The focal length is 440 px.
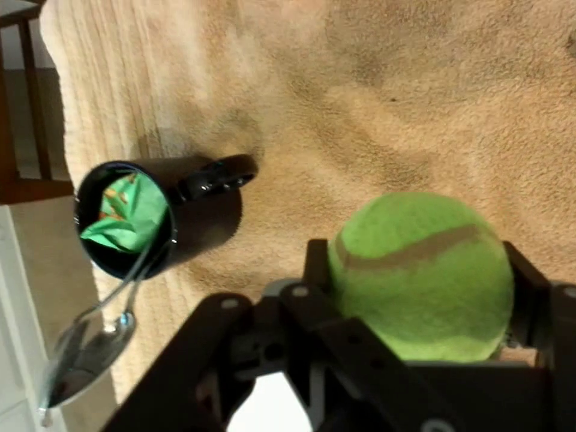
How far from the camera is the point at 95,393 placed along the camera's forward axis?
1637 millimetres

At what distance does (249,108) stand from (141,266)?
148 millimetres

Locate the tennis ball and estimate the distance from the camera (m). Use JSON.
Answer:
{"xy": [421, 278], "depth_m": 0.129}

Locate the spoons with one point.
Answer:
(98, 354)

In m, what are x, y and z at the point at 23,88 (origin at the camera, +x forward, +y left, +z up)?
(1.375, 0.778, 0.377)

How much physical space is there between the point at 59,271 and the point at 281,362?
5.374 feet

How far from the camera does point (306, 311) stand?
0.366 ft

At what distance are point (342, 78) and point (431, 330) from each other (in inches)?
9.71

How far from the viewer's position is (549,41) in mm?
278

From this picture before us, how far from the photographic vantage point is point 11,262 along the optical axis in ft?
5.227

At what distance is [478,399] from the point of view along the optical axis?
0.271 feet

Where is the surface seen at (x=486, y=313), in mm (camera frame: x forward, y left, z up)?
(128, -60, -29)

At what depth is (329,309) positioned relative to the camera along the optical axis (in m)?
0.112

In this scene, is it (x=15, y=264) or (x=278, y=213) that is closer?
(x=278, y=213)

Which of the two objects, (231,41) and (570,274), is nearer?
(570,274)

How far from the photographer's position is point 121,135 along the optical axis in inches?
16.11

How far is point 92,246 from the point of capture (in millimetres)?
321

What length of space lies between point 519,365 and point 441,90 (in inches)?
9.99

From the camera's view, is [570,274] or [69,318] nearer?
[570,274]
